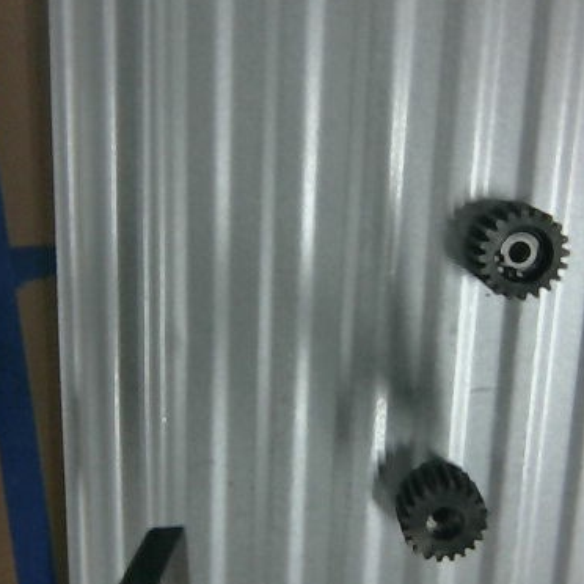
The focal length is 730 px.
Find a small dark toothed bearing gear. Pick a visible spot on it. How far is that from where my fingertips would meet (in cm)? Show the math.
Where the fingertips would meet: pixel (391, 543), depth ≈ 16.0 cm
Small dark toothed bearing gear: pixel (440, 504), depth ≈ 18.2 cm
Forward = object depth - fingertip depth = 18.2 - 16.0 = 2.2 cm
Right of the fingertips ≈ 1.4 cm
Down from the fingertips ≈ -0.2 cm
Total distance = √(forward² + right² + down²) = √(2.2² + 1.4² + (-0.2)²) = 2.6 cm
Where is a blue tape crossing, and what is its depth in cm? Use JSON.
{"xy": [22, 460], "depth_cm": 18.7}
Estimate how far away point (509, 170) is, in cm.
17.8
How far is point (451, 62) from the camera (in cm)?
17.1
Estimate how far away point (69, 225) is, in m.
0.175
